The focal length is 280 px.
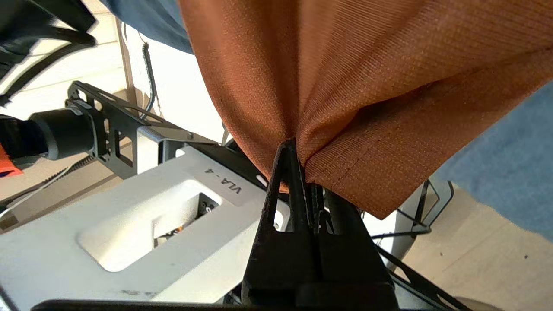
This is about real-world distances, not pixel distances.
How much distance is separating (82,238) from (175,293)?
0.102 m

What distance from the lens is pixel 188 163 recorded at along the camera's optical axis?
1.266 ft

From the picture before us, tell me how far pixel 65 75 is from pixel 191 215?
1263 mm

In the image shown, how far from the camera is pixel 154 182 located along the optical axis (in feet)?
1.114

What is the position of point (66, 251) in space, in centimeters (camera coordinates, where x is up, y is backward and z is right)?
(-8.3, -23.6, -18.1)

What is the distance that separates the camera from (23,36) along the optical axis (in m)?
0.205

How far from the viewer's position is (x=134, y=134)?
18.45 inches

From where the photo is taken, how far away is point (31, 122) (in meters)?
0.451

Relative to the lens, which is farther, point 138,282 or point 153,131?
point 153,131

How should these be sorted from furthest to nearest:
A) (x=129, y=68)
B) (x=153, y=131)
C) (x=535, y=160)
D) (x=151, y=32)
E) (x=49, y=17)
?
(x=129, y=68) > (x=153, y=131) > (x=151, y=32) > (x=49, y=17) > (x=535, y=160)

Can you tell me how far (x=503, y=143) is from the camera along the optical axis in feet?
0.435

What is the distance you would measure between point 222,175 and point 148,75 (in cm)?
128.9

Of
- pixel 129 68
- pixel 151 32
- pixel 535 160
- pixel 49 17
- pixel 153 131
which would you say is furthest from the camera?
pixel 129 68

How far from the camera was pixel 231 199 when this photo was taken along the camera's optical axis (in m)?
0.344

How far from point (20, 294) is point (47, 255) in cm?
3.4

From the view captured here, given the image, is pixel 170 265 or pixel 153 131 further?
pixel 153 131

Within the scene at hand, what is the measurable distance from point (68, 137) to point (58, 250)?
325 mm

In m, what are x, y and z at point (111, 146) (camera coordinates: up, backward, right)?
(0.017, -0.526, -0.317)

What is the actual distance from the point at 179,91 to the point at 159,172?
105.5 centimetres

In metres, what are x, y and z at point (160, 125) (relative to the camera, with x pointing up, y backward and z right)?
(0.049, -0.453, -0.192)

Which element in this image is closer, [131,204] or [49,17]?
[49,17]

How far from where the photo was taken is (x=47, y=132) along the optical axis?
0.458 metres

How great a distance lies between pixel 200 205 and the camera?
398 millimetres
